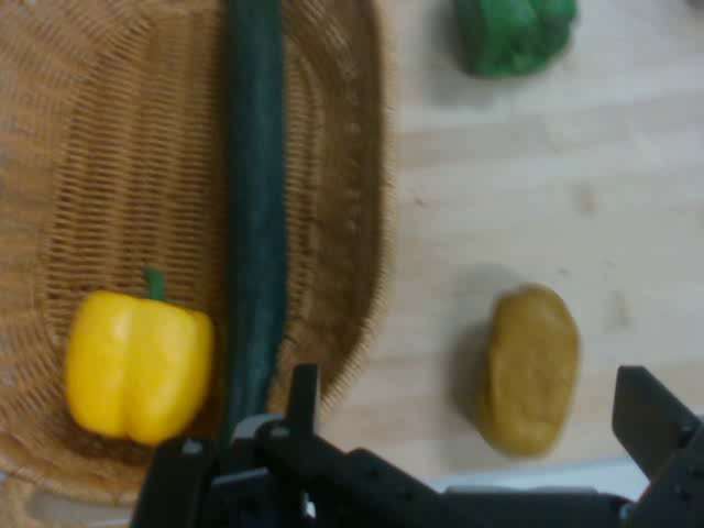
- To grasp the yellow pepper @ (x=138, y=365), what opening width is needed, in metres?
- ~0.074 metres
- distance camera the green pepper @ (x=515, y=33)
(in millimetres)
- ~398 millimetres
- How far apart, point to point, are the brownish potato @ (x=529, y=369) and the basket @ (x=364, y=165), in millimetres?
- ~146 millimetres
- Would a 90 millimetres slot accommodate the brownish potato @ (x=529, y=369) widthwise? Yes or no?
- yes
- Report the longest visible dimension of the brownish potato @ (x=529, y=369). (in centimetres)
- ~9.2 centimetres
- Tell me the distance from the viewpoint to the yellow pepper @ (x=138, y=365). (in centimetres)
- ~34.2 centimetres
